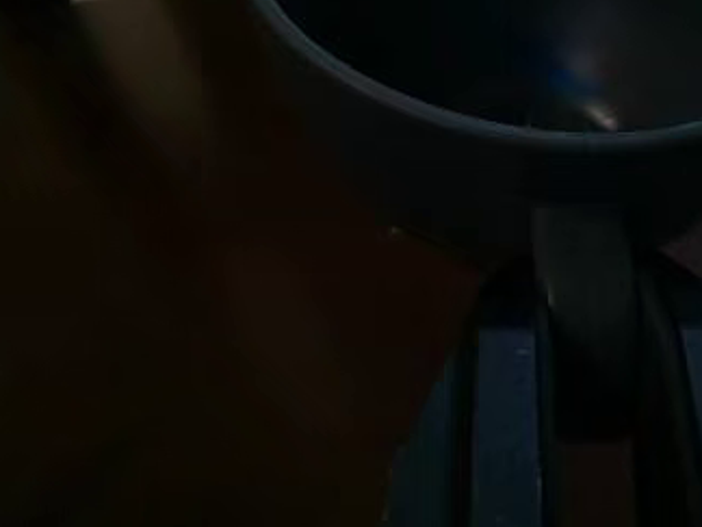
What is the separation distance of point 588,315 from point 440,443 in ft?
0.083

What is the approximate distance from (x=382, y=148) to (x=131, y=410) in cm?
19.2

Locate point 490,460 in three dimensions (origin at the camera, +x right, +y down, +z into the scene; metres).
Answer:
(0.011, 0.016, 0.073)

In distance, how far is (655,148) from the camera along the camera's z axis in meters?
0.096

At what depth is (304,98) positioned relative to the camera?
0.117 meters

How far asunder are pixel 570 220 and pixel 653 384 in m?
0.024

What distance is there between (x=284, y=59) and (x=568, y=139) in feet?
0.131

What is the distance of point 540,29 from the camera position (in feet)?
0.592

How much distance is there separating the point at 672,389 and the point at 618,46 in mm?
113

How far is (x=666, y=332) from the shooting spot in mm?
85

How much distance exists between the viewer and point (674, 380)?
3.12 inches

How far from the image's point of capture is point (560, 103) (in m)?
0.182

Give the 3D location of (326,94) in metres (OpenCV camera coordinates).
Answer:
(-0.003, -0.021, 0.108)

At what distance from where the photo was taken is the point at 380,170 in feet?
0.375

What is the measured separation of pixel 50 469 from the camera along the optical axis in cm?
27.3

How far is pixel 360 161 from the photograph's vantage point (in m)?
0.116

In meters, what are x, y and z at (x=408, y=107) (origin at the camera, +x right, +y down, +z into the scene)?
(0.006, -0.018, 0.099)
